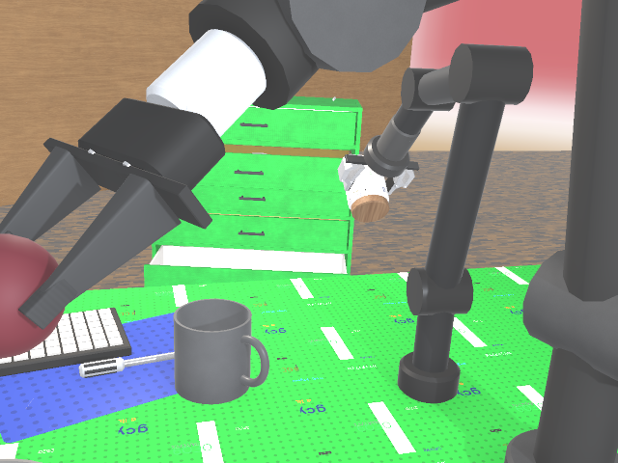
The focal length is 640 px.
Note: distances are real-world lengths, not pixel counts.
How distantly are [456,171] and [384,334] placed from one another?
0.35 metres

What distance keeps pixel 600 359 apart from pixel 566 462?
0.12 m

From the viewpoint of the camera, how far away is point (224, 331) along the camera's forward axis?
28.41 inches

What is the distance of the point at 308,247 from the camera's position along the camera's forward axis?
8.563 ft

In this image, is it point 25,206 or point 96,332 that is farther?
point 96,332

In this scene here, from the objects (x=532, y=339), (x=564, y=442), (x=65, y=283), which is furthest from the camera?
(x=532, y=339)

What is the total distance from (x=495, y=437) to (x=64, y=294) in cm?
57.4

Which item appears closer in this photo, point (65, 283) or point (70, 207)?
point (65, 283)

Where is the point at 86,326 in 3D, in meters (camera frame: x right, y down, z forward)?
(-0.306, 0.131, 0.885)

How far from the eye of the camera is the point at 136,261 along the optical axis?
282.0 centimetres

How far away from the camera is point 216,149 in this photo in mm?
312

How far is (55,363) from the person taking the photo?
31.56 inches

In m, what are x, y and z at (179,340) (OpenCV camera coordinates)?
(-0.149, 0.126, 0.738)

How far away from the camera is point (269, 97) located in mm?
366

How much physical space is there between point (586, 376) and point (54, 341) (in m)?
0.63

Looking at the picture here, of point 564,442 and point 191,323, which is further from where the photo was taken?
point 191,323

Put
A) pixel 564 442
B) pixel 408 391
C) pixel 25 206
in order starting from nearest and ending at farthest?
pixel 25 206
pixel 564 442
pixel 408 391

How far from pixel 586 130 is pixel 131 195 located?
1.200 ft

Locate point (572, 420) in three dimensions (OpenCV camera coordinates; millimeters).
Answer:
(235, 169, 574)

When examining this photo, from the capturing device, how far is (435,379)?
0.76m

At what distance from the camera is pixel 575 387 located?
56.6cm

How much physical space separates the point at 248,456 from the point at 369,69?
45.2 cm

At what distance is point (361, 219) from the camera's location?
41.59 inches
